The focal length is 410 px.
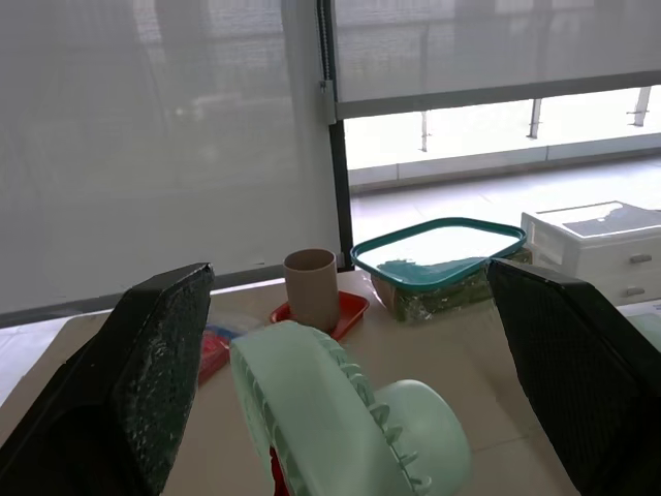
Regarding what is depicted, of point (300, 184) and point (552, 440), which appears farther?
point (300, 184)

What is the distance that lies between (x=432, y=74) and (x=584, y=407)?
750 mm

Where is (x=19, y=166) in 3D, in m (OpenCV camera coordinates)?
(-0.491, -0.123, 0.632)

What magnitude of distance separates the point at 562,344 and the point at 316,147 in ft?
2.293

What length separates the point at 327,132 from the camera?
73.8 centimetres

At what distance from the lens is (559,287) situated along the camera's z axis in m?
0.075

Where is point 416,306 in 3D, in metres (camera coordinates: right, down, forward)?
(0.112, 0.080, 0.531)

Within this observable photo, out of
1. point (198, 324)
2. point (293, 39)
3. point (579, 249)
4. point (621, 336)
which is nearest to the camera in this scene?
point (621, 336)

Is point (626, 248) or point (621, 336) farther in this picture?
point (626, 248)

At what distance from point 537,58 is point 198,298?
0.870m

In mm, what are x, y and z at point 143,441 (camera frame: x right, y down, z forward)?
(-30, 31, 63)

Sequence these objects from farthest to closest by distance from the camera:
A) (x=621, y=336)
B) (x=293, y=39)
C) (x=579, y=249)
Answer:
(x=293, y=39) → (x=579, y=249) → (x=621, y=336)

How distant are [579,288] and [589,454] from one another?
29 millimetres

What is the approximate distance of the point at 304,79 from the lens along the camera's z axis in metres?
0.691

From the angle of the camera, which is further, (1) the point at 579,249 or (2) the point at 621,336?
(1) the point at 579,249

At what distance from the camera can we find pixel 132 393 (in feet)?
0.199

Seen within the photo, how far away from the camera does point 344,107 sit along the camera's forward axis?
0.712 meters

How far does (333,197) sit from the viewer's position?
30.87 inches

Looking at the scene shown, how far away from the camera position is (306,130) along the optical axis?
0.724 meters

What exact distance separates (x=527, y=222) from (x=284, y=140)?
42.1 centimetres

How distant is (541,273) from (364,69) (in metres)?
0.687

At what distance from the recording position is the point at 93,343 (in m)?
0.064

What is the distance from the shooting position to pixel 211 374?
1.563 ft
